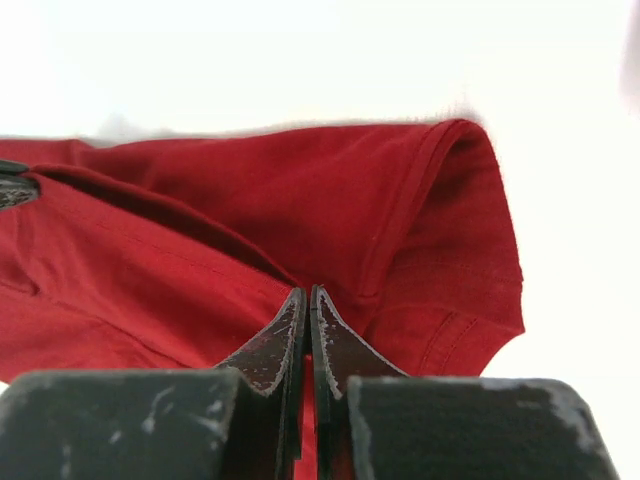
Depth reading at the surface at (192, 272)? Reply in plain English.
Somewhere near 0.187 m.

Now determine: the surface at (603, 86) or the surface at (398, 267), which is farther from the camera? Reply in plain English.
The surface at (398, 267) is more distant.

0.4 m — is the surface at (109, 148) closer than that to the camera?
Yes.

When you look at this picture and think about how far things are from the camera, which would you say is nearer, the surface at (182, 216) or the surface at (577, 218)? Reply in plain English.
Pretty sure it's the surface at (577, 218).

